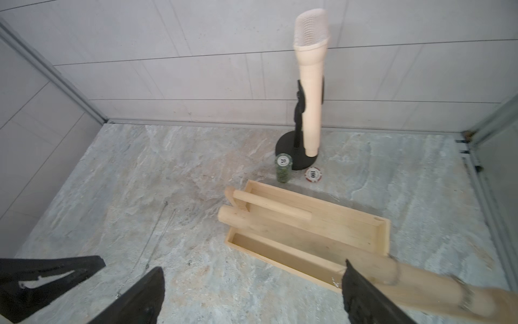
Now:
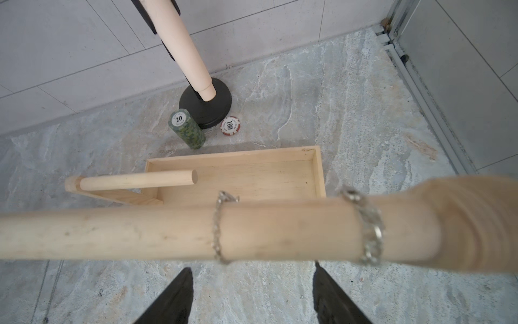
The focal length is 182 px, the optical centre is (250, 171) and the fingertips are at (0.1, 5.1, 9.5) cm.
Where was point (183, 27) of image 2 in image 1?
[320, 112]
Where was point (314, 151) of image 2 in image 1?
[383, 222]
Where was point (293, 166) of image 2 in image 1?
[360, 226]
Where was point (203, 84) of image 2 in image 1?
[314, 147]
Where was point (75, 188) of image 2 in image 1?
[227, 193]
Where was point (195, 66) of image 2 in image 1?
[314, 135]
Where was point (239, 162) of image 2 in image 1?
[316, 207]
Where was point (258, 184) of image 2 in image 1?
[328, 229]
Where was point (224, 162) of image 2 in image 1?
[305, 202]
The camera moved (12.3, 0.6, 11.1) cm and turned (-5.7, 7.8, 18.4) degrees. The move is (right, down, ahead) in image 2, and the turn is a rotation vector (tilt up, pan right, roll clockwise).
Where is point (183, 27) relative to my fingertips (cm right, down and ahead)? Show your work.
In image 1: (320, 112)
Lens distortion: small
Without the rotation = (320, 112) rotated by (5.7, -7.8, -18.4) degrees = (271, 78)
Shift in x = 271 - 183 = 88 px
Pixels from centre = 271 - 250 = 21 px
Depth = (focal length · move right - pixels from centre · move ahead) / shift = (182 · 12.3 - 21 · 11.1) / 88 = (2238.6 - 233.1) / 88 = 2005.5 / 88 = 22.8 cm
Right of the camera ≈ -8.5 cm
Down from the camera ≈ -16.9 cm
Offset = (right, down, depth) - fingertips = (-8.5, -16.9, 22.8) - (0.1, 5.1, 9.5) = (-8.6, -22.0, 13.3) cm
Between the fingers? no
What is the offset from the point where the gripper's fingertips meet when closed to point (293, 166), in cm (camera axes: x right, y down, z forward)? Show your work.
In image 1: (360, 226)
Lens distortion: small
Without the rotation = (360, 226) rotated by (5.7, -7.8, -18.4) degrees = (335, 174)
Shift in x = 335 - 293 = 42 px
Pixels from centre = 335 - 250 = 85 px
Depth = (focal length · move right - pixels from centre · move ahead) / shift = (182 · 12.3 - 85 · 11.1) / 42 = (2238.6 - 943.5) / 42 = 1295.1 / 42 = 30.8 cm
Right of the camera = (x - centre x) · depth / focal length = (293 - 250) · 30.8 / 182 = 7.3 cm
Down from the camera = (y - centre y) · depth / focal length = (166 - 171) · 30.8 / 182 = -0.8 cm
Offset = (right, down, depth) - fingertips = (7.3, -0.8, 30.8) - (0.1, 5.1, 9.5) = (7.2, -5.9, 21.3) cm
Between the fingers? no
